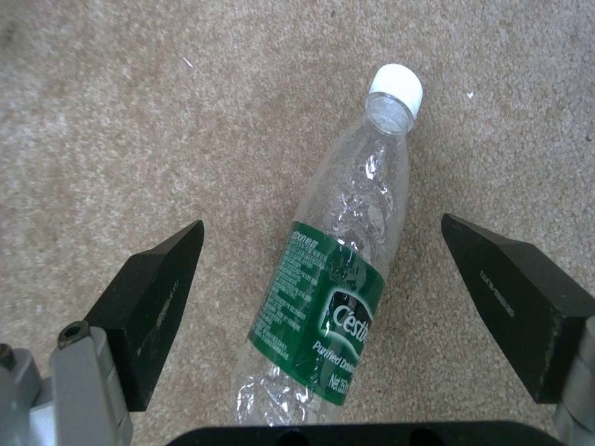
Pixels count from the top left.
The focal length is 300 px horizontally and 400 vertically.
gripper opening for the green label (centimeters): 5.1
